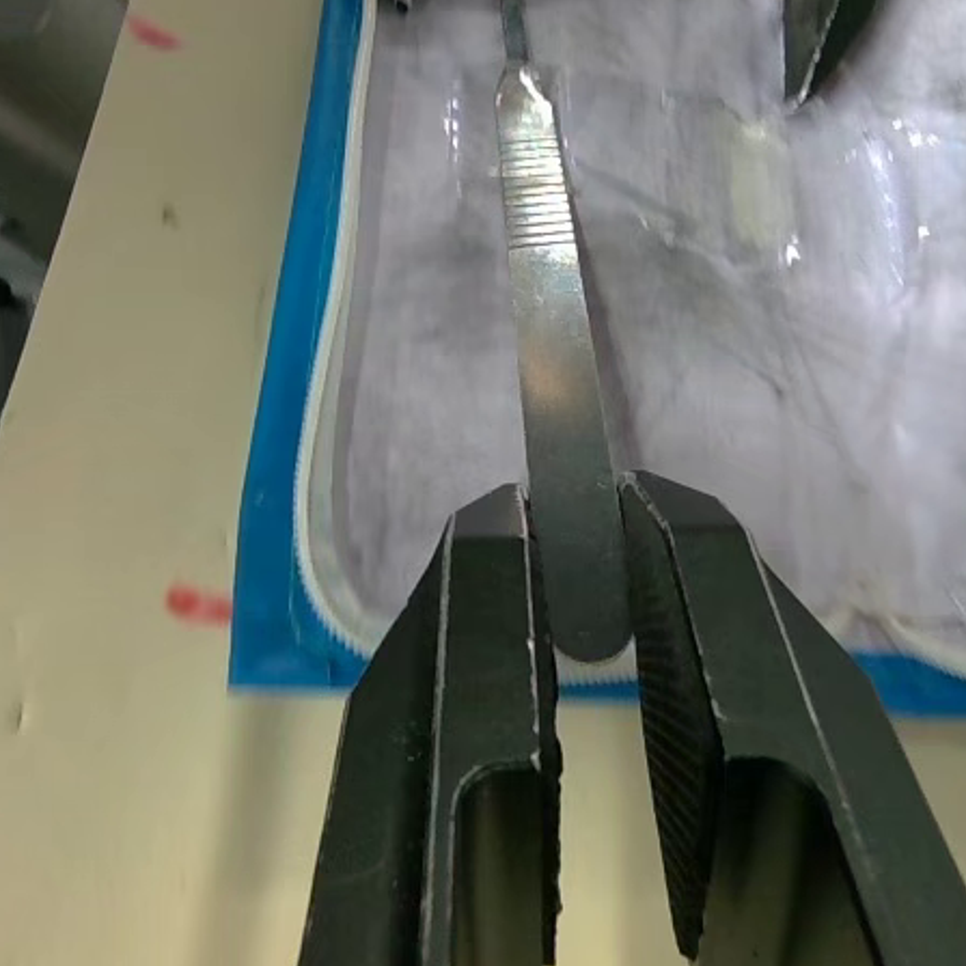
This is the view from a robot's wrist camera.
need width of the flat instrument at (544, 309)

1.1 cm

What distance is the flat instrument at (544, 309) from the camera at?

12.2 cm

